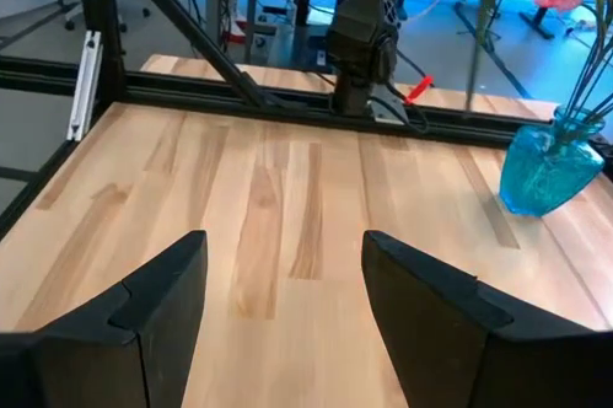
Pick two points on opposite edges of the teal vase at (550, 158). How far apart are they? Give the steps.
Physical size ≈ 9.1 cm
Edges: (529, 125), (574, 196)
Apparent size = sqrt((574 - 529)^2 + (196 - 125)^2) = 84 px
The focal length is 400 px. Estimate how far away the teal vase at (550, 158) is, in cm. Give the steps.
Depth = focal length * physical size / apparent size = 400 * 9.1 / 84 = 43.3 cm
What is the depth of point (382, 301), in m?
0.09
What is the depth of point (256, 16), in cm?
284.9
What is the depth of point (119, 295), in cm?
6.8
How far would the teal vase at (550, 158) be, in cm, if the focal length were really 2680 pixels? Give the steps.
Depth = focal length * physical size / apparent size = 2680 * 9.1 / 84 = 290.3 cm
